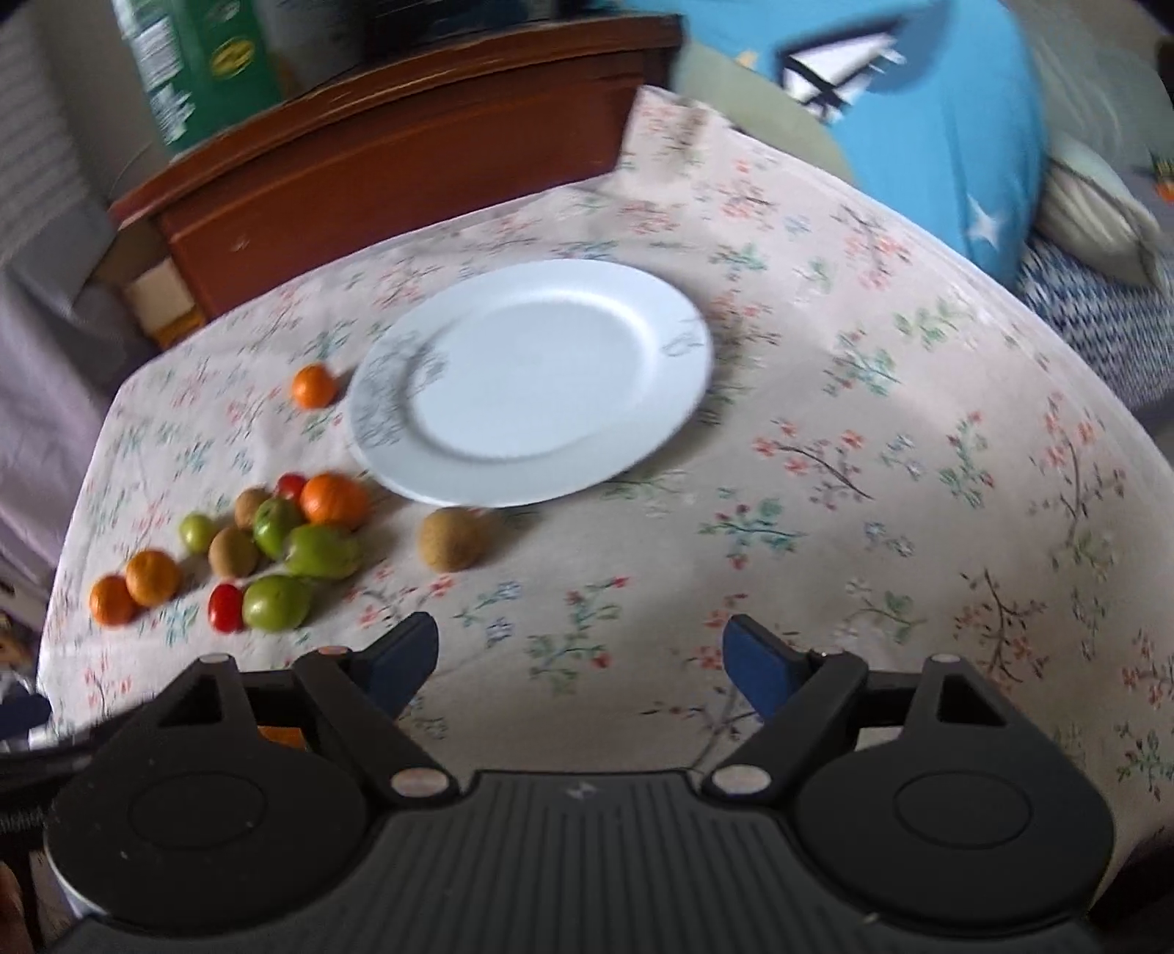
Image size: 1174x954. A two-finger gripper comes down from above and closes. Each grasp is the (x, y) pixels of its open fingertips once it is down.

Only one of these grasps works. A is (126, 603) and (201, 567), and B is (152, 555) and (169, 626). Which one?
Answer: B

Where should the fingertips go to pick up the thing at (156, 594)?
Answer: [[155, 627], [167, 548]]

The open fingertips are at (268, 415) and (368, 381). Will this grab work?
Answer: No

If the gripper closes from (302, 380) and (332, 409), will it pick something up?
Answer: Yes

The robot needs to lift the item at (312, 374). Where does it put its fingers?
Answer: [[288, 417], [340, 368]]

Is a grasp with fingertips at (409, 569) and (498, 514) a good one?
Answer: No

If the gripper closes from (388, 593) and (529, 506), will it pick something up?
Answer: No

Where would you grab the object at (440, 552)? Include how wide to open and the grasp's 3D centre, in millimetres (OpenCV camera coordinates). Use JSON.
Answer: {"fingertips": [[399, 540], [519, 553]], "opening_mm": 58, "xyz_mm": [-53, 23, 232]}

